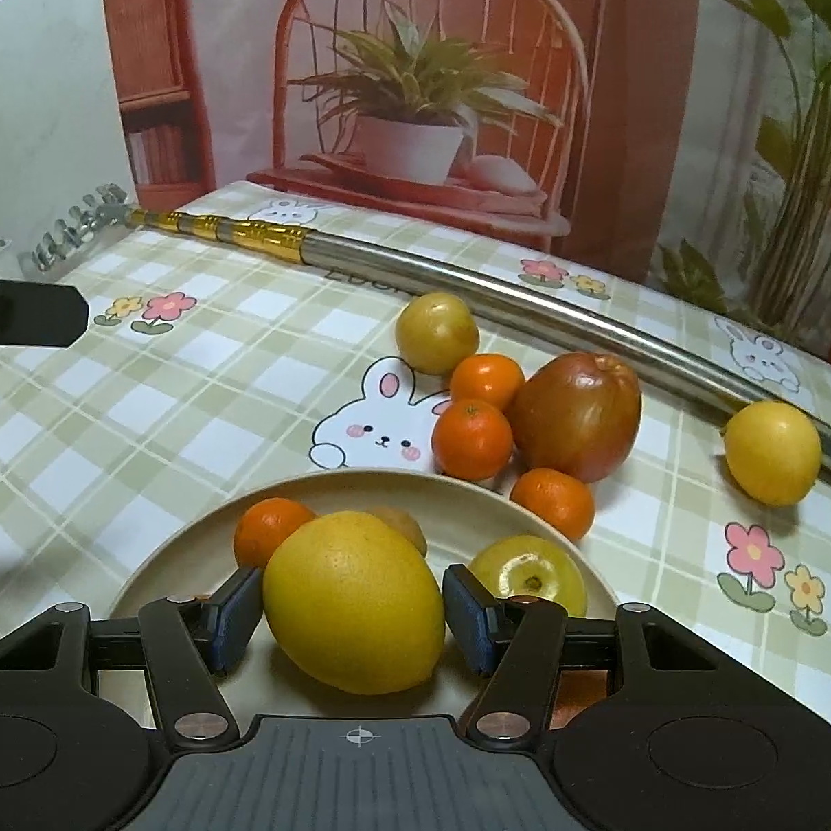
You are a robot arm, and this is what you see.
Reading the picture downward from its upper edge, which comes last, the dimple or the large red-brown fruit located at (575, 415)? The dimple.
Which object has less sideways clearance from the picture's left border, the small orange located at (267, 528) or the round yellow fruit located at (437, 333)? The small orange.
